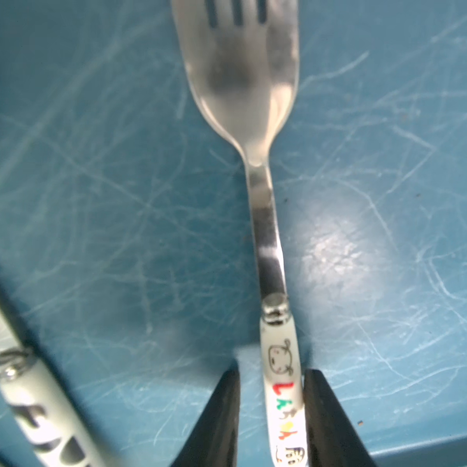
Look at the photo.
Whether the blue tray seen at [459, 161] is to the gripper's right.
Yes
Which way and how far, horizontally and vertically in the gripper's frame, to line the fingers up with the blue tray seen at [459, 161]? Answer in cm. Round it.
Shift 5 centimeters to the right and 7 centimeters up.
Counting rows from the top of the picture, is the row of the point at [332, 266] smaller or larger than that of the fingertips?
The row number is smaller for the point at [332, 266].
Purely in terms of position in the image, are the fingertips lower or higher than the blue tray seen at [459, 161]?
The fingertips are lower in the image.
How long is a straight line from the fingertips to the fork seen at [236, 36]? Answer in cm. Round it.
Looks like 10 centimeters.
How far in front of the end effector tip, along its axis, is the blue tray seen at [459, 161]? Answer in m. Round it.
That'd be 0.01 meters.
